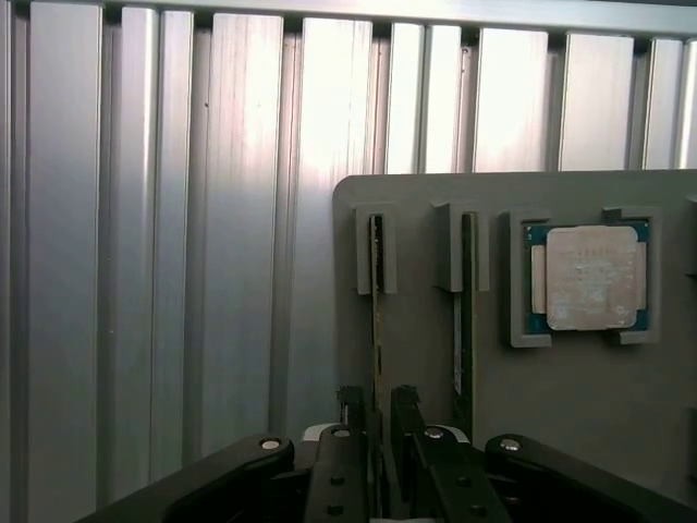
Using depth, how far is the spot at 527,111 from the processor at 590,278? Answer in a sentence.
Between the spot at 527,111 and the processor at 590,278, the distance is 80 mm.

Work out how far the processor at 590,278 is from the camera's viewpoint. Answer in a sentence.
In this image, the depth of the processor at 590,278 is roughly 177 mm.

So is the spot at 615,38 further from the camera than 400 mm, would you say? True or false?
False.

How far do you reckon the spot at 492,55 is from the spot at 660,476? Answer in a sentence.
In the real scene, the spot at 492,55 and the spot at 660,476 are separated by 209 mm, point to point.

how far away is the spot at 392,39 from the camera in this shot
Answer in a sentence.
The camera is separated from the spot at 392,39 by 192 mm.

